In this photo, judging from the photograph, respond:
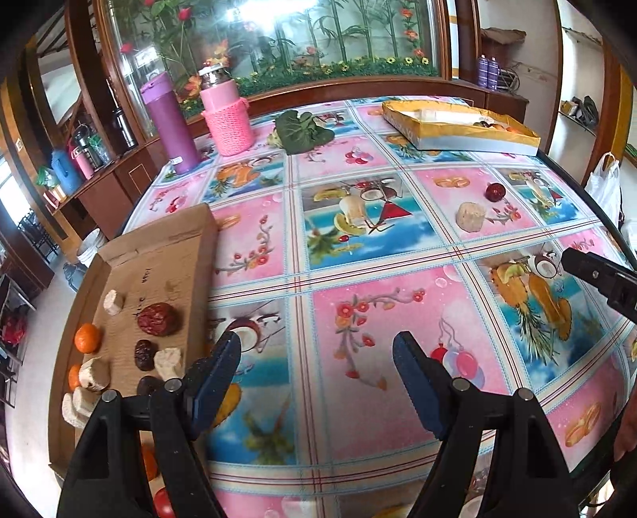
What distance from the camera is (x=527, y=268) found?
167 mm

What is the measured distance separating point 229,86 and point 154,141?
3.632ft

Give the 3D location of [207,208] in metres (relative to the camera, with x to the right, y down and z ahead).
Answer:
(-0.116, -0.063, 0.234)

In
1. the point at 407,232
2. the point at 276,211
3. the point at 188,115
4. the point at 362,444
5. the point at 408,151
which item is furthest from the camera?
the point at 188,115

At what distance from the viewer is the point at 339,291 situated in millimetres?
189

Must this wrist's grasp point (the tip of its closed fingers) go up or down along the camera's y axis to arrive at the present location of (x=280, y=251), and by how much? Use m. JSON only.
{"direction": "up", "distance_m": 0.051}

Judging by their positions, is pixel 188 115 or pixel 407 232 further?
pixel 188 115

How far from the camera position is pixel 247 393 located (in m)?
0.146

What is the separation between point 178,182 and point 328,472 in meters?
0.491

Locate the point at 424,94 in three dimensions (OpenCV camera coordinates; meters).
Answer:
(0.598, -0.965, 1.011)

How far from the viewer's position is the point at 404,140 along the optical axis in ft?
1.148

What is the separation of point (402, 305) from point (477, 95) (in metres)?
1.515

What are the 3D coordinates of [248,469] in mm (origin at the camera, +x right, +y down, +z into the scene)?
(-43, 127, 111)

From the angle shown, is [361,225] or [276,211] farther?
[276,211]

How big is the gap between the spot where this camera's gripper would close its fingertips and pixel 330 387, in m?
0.044

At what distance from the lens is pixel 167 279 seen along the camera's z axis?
8.81 inches

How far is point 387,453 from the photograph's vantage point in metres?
0.109

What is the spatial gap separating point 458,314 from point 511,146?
37.0 centimetres

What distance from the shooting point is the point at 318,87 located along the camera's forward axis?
3.209 feet

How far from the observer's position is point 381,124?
0.410 metres

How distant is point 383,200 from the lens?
251 millimetres

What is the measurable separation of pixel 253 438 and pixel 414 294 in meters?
0.154

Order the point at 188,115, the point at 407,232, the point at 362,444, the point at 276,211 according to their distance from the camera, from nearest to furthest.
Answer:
the point at 362,444
the point at 407,232
the point at 276,211
the point at 188,115

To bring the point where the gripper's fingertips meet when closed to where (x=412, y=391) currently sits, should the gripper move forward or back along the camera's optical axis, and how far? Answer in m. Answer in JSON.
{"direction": "back", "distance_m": 0.046}

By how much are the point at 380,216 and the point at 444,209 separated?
7.4cm

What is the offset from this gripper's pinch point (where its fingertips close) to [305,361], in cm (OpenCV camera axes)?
(-0.8, 2.8, 2.6)

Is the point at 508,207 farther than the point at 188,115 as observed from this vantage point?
No
